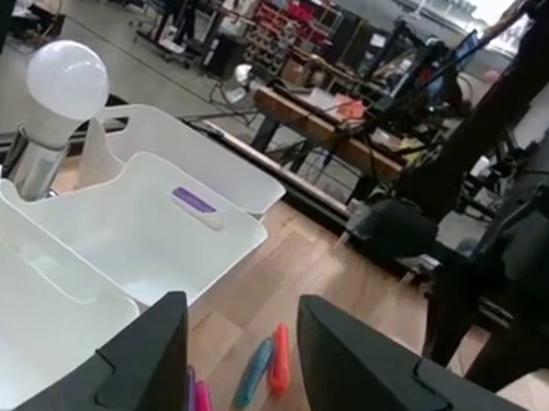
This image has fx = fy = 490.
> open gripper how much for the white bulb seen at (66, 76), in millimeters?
about 54 millimeters
